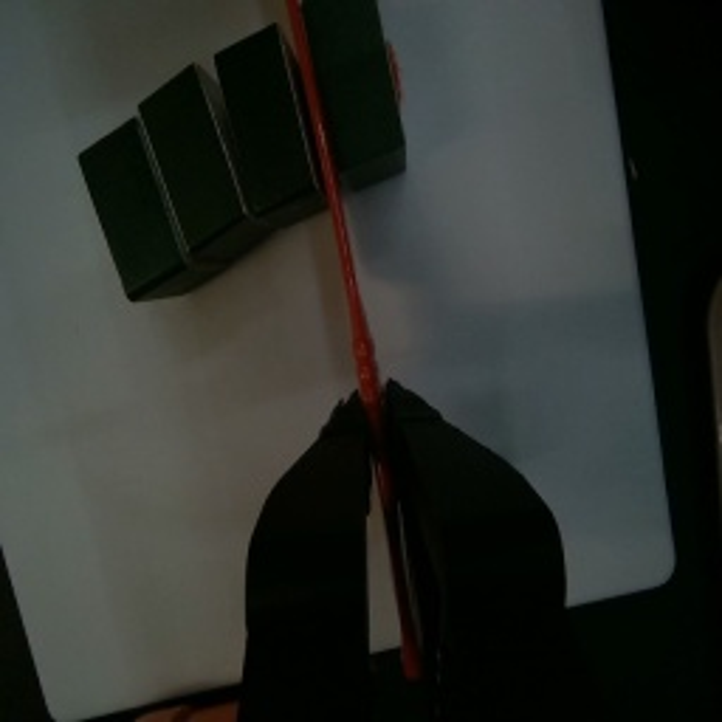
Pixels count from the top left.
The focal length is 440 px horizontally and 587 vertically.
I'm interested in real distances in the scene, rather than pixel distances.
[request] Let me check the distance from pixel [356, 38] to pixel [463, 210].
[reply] Approximately 59 mm.
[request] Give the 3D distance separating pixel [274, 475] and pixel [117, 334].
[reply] About 74 mm, straight-line.
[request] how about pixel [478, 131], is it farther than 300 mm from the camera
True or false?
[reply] false
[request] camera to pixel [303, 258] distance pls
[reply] I'd say 161 mm.
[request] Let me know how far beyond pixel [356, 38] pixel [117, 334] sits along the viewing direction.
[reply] It's 55 mm farther away.
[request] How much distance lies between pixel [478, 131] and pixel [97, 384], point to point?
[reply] Around 162 mm, point to point.
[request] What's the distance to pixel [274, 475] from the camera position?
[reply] It's 172 mm away.
